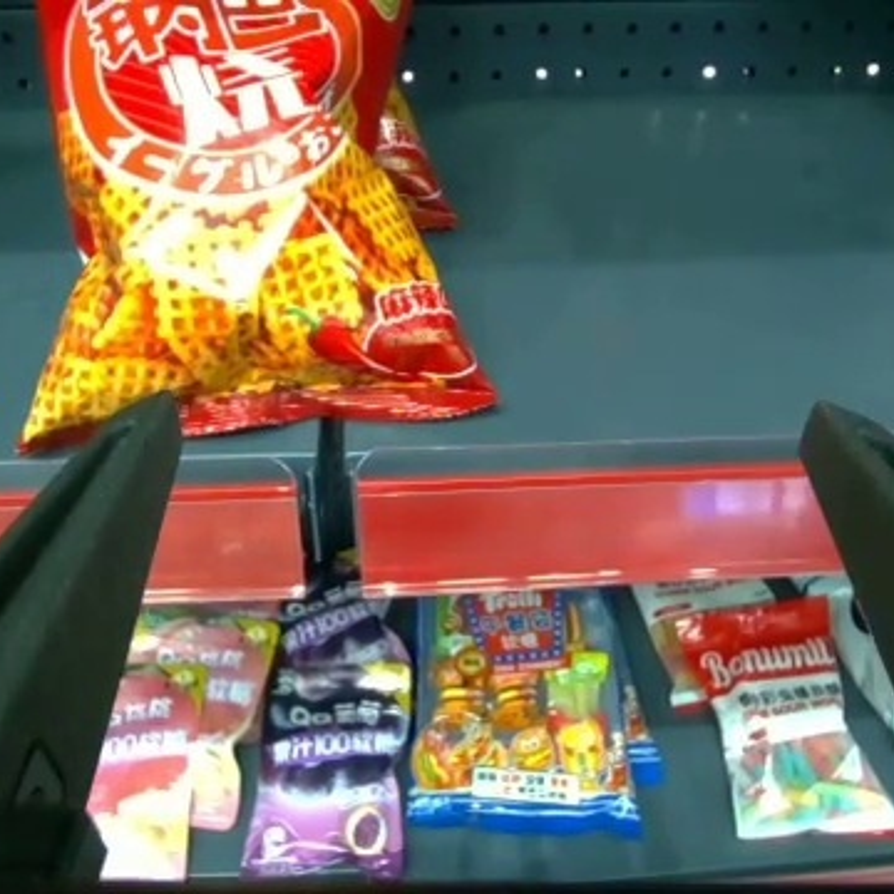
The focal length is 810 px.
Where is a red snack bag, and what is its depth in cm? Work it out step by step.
Pixel: (761, 646)
Endpoints: (752, 605), (822, 831)
Apparent span = √((822 − 752)² + (831 − 605)²) = 237 px
Real span ≈ 17.1 cm
Depth = focal length × real span ÷ apparent span = 810 × 17.1 ÷ 237 = 58.4 cm
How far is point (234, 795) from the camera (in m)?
0.577
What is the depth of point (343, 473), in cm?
27.0
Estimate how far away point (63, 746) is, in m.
0.085
